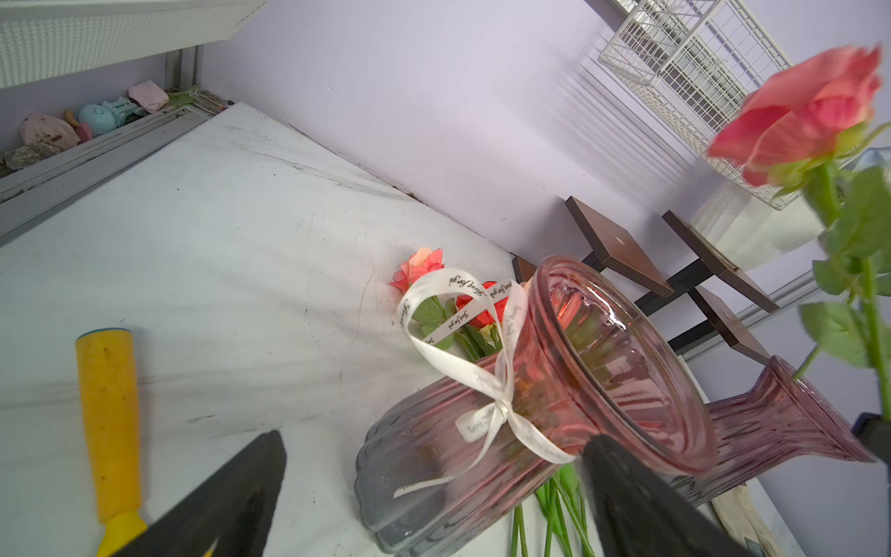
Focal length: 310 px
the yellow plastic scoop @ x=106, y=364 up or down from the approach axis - down
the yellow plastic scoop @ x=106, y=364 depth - 18.7cm
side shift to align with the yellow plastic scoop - 19.9cm to the left
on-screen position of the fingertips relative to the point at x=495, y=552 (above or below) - above
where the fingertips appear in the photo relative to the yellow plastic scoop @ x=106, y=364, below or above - below
